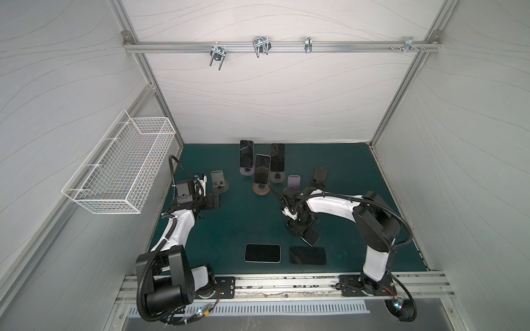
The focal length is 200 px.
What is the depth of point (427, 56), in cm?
86.0
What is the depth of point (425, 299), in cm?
76.0
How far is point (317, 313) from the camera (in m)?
0.713
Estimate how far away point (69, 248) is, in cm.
56.1
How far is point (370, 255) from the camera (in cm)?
58.7
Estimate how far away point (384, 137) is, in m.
1.191
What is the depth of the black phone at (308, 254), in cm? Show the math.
Actual span ≈ 14.9 cm
Endpoints: (290, 254), (326, 254)
Span in pixels = 326 − 290 = 36 px
Depth = focal length × actual span ÷ span in pixels = 200 × 14.9 ÷ 36 = 82.8 cm
